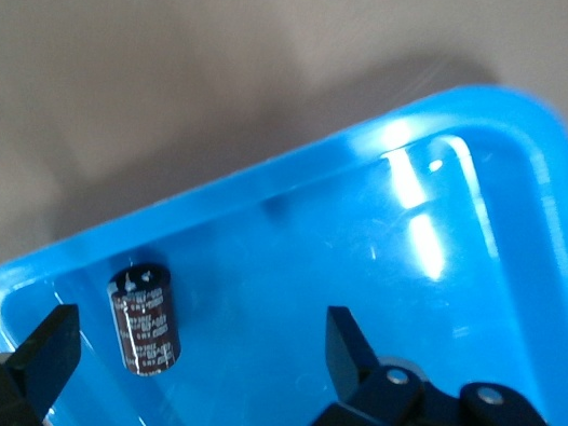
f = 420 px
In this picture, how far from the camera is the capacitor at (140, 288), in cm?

It's 19.3 cm away.

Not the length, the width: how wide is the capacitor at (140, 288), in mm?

I'd put it at 27 mm.

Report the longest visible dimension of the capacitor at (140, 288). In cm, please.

It's about 5.4 cm long.

